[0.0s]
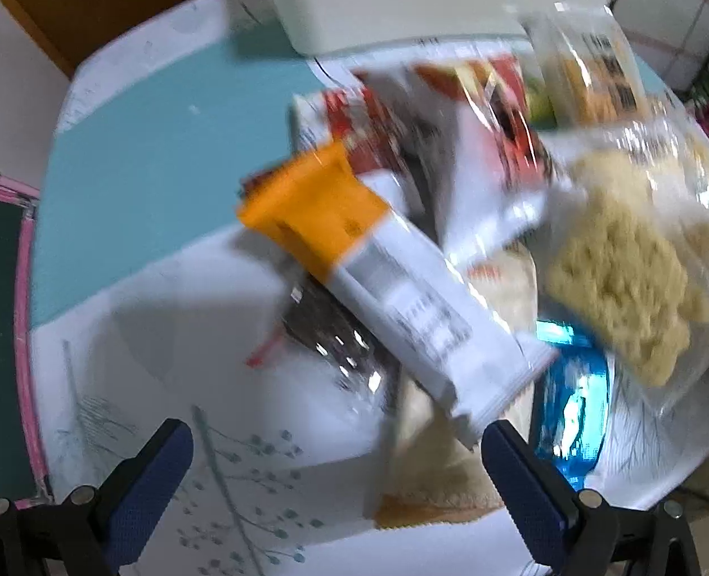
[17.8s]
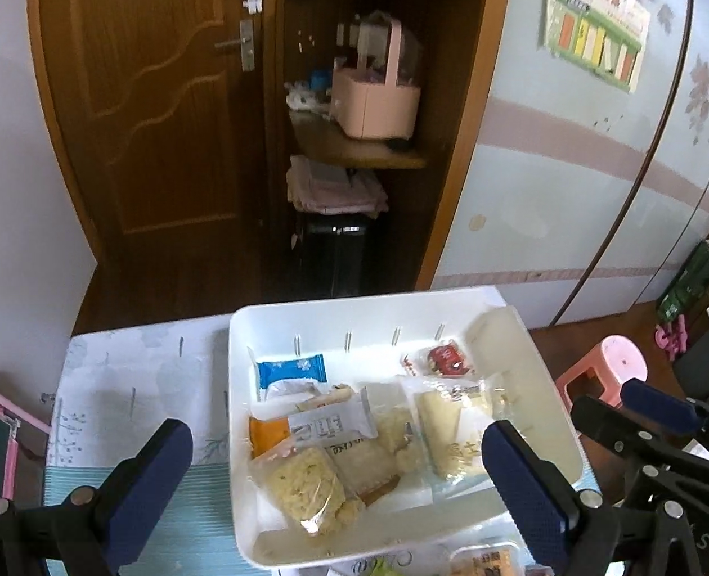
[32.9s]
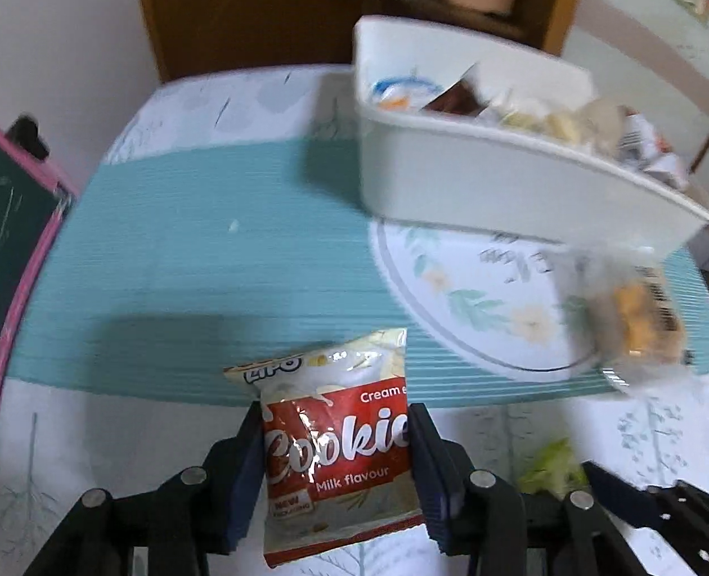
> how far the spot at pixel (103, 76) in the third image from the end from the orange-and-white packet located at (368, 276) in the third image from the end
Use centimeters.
Best guess: 42.3 centimetres.
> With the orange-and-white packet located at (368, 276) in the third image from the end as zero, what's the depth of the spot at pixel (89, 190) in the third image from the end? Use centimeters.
8.2 centimetres.
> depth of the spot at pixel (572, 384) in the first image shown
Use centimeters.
That's 12.0 centimetres.
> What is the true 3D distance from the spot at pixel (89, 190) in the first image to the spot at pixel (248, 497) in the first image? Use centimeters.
It's about 24.8 centimetres.
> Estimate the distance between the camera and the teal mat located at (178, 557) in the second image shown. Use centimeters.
Close to 22.0 centimetres.
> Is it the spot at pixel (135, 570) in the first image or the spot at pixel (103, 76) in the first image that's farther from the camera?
The more distant is the spot at pixel (103, 76) in the first image.
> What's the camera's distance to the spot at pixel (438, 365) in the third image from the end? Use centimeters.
11.6 centimetres or so.
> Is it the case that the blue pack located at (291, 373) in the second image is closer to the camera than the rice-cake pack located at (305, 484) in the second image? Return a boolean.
false
